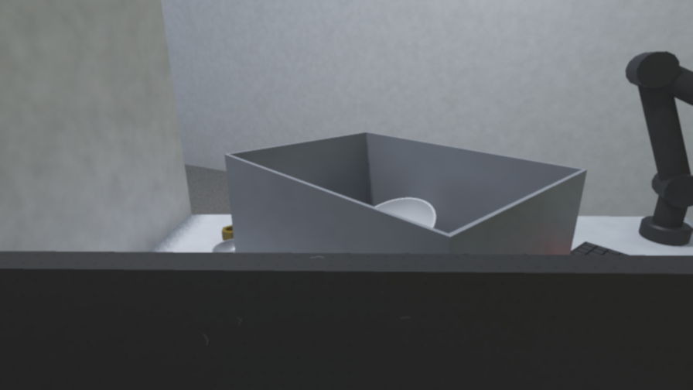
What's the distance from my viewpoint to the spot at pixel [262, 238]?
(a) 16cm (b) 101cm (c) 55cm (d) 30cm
(c) 55cm

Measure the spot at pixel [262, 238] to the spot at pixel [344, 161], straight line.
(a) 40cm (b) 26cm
(b) 26cm

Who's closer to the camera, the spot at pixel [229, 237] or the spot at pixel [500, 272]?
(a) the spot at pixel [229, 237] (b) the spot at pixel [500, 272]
(b) the spot at pixel [500, 272]

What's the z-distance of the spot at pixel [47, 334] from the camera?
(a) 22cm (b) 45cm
(a) 22cm

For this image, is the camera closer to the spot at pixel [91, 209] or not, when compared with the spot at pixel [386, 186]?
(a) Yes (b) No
(a) Yes

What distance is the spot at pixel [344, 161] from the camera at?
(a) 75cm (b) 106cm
(a) 75cm

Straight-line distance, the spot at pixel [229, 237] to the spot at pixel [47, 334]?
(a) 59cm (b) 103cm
(a) 59cm

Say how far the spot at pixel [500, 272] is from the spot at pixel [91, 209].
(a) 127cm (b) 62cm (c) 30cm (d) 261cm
(b) 62cm

